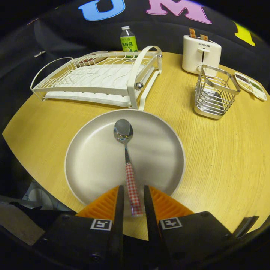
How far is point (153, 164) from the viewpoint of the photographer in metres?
0.180

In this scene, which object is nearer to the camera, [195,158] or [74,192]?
[74,192]

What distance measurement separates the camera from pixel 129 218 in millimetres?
145

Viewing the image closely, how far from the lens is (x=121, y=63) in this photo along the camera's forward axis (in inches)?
16.19

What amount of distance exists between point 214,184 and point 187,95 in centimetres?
23.6

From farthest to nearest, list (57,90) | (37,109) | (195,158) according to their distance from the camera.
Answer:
(37,109), (57,90), (195,158)

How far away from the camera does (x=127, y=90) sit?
0.602ft

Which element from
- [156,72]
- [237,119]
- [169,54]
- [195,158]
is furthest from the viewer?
[169,54]

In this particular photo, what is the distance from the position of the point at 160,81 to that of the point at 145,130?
20.3cm

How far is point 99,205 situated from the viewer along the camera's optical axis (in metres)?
0.092

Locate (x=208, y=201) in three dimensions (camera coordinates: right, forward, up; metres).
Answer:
(0.113, 0.137, -0.115)

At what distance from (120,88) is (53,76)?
23.94 inches

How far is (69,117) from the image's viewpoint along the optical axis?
27.6 cm

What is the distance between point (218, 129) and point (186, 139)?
3.19 inches

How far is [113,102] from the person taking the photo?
9.81 inches

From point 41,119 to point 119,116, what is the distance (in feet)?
0.912

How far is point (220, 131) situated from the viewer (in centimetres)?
20.4

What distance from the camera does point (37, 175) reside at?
0.202 meters

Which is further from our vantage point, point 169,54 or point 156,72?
point 169,54

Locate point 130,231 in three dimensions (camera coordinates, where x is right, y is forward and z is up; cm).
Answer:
(-0.7, 13.2, -17.0)

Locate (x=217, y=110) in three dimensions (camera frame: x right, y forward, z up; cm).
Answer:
(16.5, 20.3, 5.8)

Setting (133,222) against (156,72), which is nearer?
(133,222)

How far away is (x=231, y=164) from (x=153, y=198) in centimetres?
16.6
